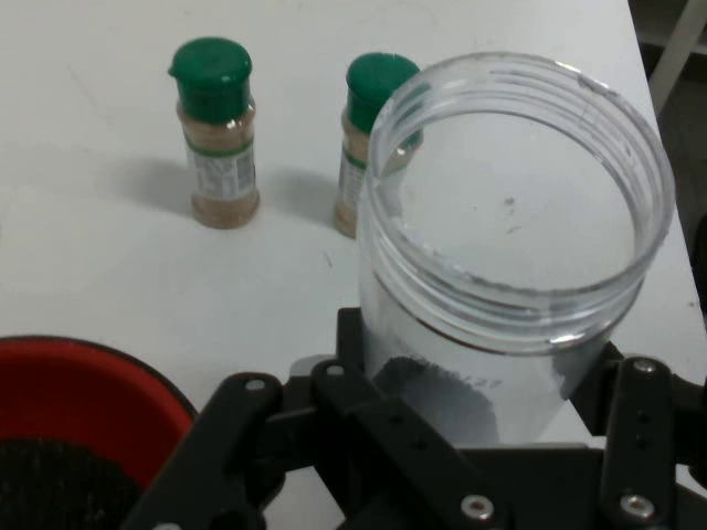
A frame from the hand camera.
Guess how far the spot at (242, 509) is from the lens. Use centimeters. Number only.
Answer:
10.1
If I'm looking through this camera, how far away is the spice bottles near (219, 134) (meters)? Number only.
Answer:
0.322
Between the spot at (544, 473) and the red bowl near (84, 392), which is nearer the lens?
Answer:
spot at (544, 473)
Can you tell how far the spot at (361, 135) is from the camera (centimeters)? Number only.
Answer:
32.3
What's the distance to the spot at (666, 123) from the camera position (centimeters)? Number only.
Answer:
131.7
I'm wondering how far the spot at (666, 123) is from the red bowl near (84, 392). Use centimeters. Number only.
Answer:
131.5
